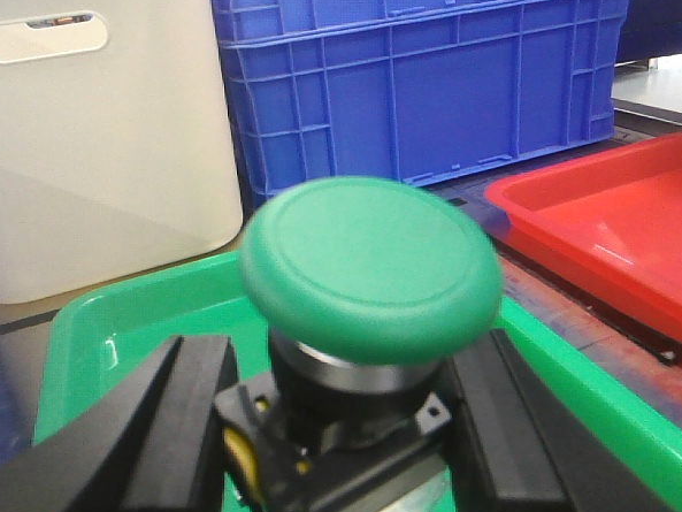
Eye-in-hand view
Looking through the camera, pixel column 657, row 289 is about 13 inches away.
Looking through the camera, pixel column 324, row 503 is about 3 inches away.
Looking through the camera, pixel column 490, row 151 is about 23 inches away.
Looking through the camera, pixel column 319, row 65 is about 19 inches away.
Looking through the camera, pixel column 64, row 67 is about 15 inches away.
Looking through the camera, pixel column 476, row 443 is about 3 inches away.
